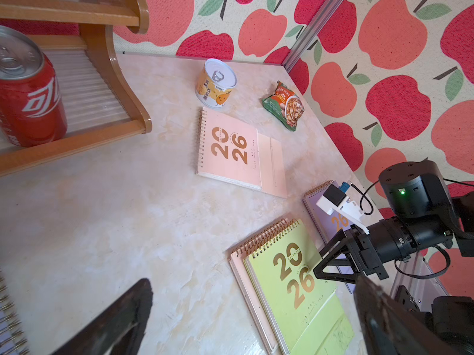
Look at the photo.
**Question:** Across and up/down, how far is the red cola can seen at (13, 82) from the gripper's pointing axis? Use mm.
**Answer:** Move the gripper 202mm to the left and 77mm up.

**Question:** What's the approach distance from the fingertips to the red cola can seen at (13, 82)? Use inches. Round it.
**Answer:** 5in forward.

